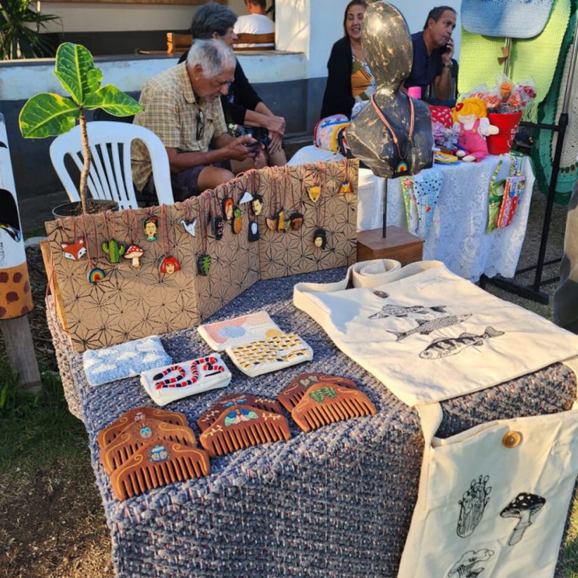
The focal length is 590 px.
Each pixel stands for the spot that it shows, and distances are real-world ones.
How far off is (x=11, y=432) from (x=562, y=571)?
5.82 feet

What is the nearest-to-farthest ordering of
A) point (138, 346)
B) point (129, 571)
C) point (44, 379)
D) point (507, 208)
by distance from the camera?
point (129, 571)
point (138, 346)
point (44, 379)
point (507, 208)

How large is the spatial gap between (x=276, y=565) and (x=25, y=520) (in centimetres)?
113

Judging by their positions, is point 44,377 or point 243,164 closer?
point 44,377

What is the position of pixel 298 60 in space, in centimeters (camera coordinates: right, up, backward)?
(9, 205, -533)

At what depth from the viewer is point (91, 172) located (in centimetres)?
247

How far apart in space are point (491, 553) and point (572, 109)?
2606mm

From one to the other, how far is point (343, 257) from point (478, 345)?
1.95 ft

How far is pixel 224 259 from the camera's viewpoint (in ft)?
4.59

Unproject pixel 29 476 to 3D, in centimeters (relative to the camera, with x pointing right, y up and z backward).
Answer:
(-85, -61, -192)

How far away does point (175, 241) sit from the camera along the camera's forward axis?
1243 millimetres

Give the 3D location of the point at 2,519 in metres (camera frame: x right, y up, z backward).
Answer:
(-0.86, -0.69, -1.76)

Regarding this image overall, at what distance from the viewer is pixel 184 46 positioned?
6.21 m

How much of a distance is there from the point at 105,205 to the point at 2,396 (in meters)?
1.14

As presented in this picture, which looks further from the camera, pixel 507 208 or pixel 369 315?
pixel 507 208

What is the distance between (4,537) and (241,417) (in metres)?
1.16

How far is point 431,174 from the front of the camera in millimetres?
2506

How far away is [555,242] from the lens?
404 centimetres

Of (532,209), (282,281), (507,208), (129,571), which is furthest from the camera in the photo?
(532,209)

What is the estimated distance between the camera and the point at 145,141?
8.11 ft

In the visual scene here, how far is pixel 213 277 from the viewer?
137 centimetres

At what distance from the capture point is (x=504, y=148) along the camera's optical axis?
2757 mm

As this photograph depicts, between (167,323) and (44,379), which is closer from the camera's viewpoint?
(167,323)
